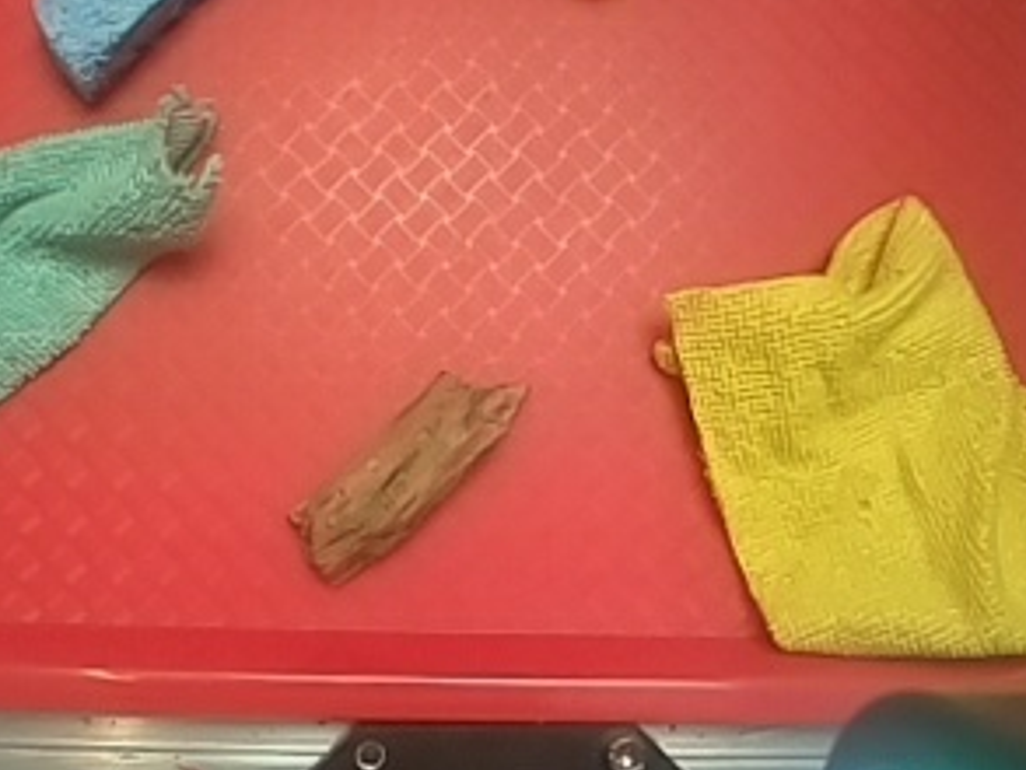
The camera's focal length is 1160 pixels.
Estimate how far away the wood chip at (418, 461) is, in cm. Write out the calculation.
Real span ≈ 6.5 cm
Edges: (310, 566), (497, 386)
Span in pixels = √((497 - 310)² + (566 - 386)²) = 260 px
Depth = focal length · real span / span in pixels = 1160 · 6.5 / 260 = 29.0 cm
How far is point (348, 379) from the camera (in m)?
0.299
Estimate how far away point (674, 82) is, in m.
0.303
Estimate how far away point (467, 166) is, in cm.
30.3
